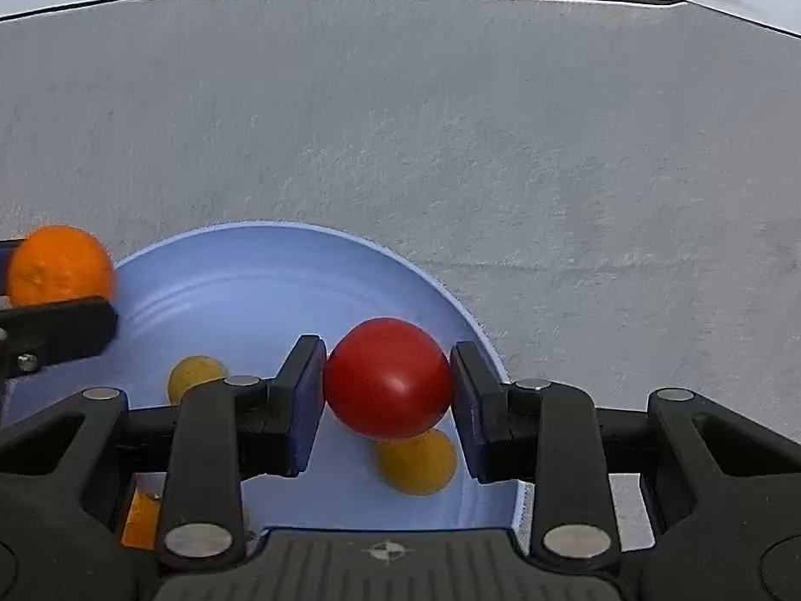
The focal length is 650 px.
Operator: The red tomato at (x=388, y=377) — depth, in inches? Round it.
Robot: Looks like 5in.
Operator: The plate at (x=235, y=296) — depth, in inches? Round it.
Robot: Looks like 11in.
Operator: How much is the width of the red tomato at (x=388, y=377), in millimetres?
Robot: It's about 27mm across.
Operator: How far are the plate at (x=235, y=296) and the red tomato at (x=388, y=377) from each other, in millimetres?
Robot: Roughly 153mm in a straight line.
